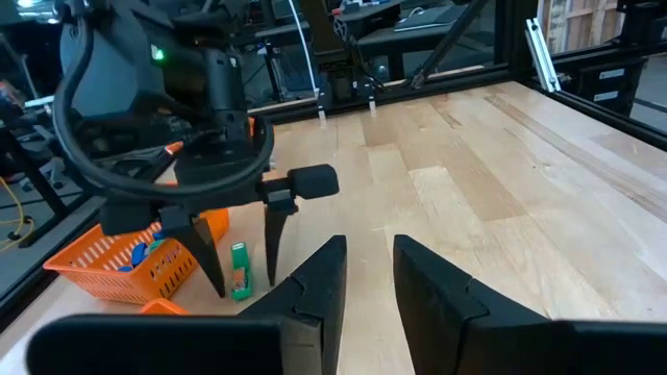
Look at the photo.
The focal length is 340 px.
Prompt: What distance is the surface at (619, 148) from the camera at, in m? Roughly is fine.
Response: 0.40 metres

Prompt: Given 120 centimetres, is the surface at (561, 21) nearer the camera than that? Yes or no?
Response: no

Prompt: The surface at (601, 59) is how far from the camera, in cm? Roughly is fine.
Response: 68 centimetres

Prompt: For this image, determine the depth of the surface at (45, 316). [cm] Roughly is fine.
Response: 34 centimetres

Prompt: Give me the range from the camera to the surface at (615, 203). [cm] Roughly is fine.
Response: 32 centimetres

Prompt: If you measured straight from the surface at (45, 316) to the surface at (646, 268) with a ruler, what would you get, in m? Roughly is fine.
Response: 0.54 metres

